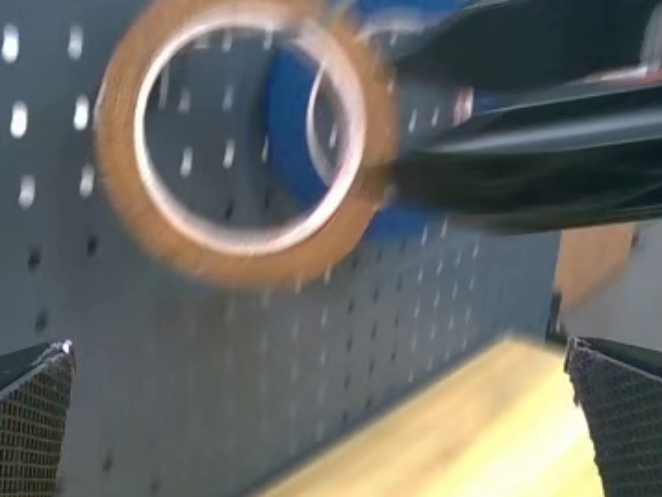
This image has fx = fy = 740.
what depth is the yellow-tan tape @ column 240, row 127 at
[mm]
roughly 296 millimeters
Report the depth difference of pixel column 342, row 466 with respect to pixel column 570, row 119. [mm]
roughly 248 millimeters
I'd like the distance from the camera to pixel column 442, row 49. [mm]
roughly 214 millimeters
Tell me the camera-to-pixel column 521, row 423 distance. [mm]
roughly 447 millimeters
